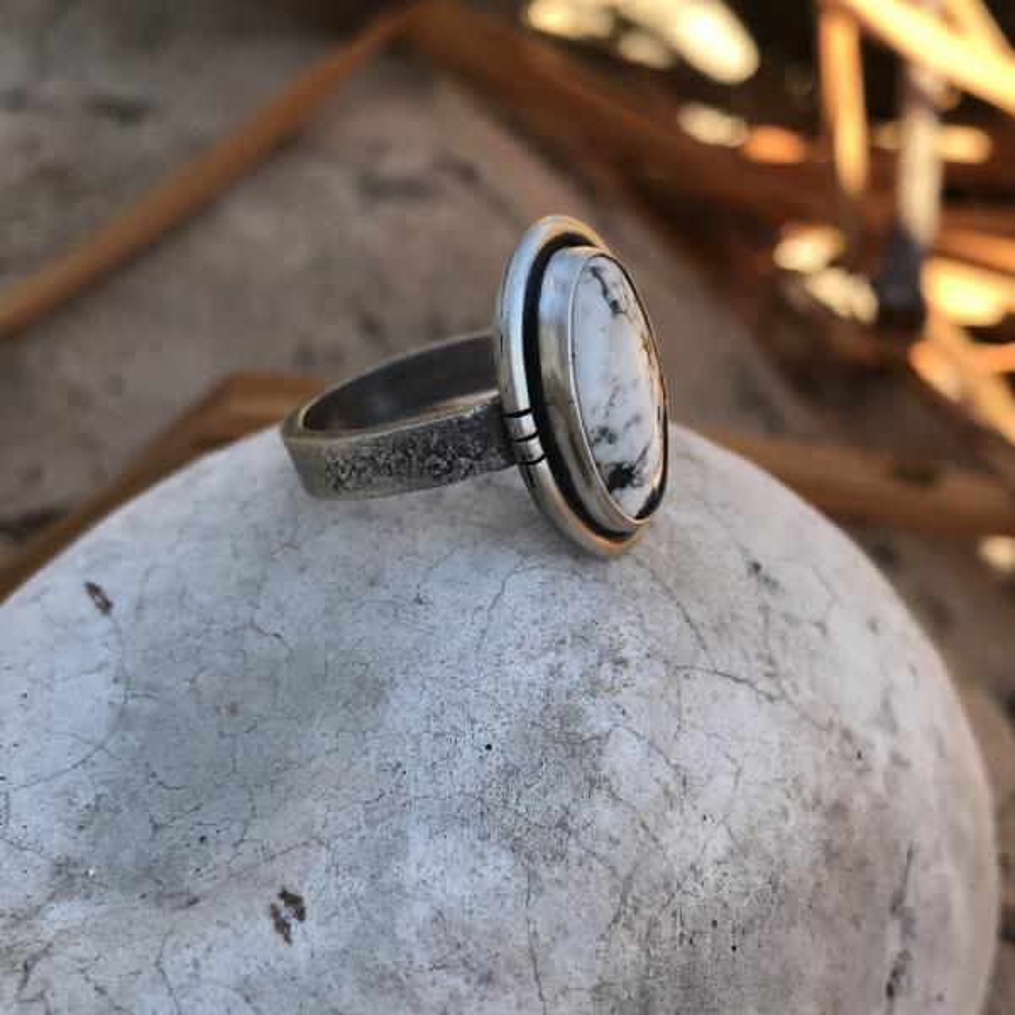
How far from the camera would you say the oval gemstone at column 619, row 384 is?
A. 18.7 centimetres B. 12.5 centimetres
B.
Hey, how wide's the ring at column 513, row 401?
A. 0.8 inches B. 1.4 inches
A.
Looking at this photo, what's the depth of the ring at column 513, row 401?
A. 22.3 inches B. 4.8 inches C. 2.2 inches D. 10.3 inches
B.
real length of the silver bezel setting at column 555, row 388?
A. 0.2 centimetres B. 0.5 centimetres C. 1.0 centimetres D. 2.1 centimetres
D.
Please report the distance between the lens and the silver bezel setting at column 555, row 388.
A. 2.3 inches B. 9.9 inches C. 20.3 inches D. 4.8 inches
D.
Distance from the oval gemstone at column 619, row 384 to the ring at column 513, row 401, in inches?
0.3 inches
